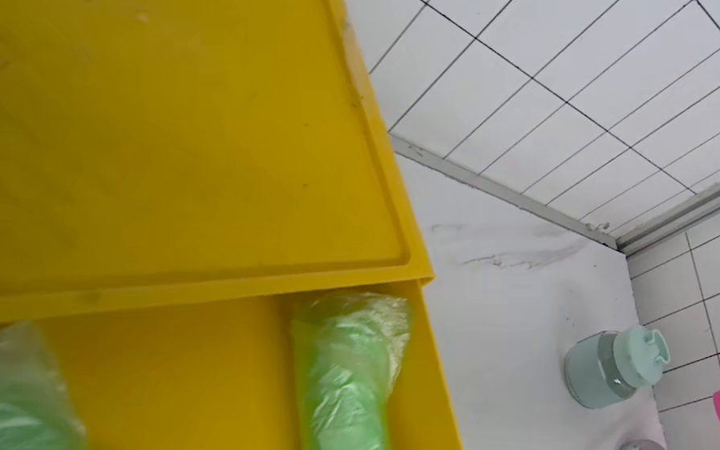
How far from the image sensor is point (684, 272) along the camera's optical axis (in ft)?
2.36

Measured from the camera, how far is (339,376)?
23.8 cm

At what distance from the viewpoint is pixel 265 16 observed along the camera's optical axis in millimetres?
256

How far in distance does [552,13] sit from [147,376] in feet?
1.48

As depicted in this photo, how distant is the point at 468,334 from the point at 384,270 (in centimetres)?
34.3

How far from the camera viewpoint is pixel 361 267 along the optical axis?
22.6 centimetres

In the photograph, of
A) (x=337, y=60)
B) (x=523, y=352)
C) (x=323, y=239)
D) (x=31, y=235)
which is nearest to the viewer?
(x=31, y=235)

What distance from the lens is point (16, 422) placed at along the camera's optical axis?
177 mm

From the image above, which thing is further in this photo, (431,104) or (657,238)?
(657,238)

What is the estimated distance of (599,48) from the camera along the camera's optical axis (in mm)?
536

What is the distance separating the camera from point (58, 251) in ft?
0.57

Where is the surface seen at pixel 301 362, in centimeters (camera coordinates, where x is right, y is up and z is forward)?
(-2.4, -5.8, 24.6)

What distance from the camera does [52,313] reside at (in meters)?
0.17

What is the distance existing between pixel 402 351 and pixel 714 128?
58.4cm

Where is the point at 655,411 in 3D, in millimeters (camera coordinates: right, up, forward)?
(419, -246, 674)

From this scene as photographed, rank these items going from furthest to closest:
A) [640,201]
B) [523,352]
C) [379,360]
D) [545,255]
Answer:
1. [640,201]
2. [545,255]
3. [523,352]
4. [379,360]

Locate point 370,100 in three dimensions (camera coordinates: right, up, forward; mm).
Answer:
(8, 52, 270)

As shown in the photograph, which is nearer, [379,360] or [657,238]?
[379,360]

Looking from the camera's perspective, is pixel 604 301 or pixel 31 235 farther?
pixel 604 301

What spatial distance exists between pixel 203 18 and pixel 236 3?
18 mm

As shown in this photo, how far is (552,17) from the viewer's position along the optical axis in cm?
51.3

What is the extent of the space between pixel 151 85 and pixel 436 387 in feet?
0.49

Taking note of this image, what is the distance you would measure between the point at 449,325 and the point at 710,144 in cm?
42.6
